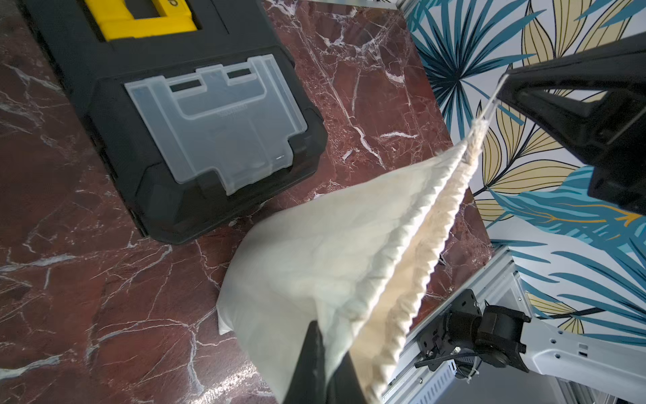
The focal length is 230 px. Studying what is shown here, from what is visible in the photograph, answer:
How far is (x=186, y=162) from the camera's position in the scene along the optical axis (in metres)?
0.18

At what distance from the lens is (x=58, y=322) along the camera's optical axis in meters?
0.26

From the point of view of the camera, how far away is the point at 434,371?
0.46m

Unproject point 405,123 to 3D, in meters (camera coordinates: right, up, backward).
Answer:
(0.210, 0.185, -0.576)

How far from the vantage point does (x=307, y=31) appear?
0.49m

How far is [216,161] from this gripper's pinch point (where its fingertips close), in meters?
0.15

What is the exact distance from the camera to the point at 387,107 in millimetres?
560

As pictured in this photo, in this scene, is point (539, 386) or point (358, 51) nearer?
point (358, 51)

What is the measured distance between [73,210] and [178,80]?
23.6 centimetres

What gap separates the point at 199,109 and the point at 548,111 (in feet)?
0.88

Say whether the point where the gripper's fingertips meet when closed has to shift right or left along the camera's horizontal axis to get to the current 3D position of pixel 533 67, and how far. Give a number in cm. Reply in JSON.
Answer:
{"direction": "right", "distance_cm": 14.5}

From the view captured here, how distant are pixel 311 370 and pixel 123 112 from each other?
0.688 feet

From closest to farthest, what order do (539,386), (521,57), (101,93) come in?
(101,93), (521,57), (539,386)

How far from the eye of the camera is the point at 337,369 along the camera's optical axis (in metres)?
0.07

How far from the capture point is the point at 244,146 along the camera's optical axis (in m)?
0.20

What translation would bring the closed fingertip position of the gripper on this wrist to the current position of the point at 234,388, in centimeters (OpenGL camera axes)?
(-12.5, -19.6, -22.2)

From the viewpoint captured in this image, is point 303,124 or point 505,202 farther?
point 505,202

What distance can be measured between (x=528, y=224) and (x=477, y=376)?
380mm

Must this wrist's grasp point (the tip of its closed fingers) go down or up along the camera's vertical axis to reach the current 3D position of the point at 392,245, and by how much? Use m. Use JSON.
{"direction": "up", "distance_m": 0.033}

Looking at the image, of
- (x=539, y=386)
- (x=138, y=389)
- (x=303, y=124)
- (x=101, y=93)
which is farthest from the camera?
(x=539, y=386)

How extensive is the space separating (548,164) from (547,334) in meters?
0.37

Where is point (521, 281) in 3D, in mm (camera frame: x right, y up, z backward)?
(572, -217, -651)

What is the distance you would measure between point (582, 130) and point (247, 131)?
0.25 metres

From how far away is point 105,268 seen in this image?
0.28 meters

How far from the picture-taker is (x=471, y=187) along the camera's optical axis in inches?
27.32

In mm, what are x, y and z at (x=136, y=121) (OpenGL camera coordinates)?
(-142, 57, -172)

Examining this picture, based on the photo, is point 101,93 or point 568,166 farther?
point 568,166
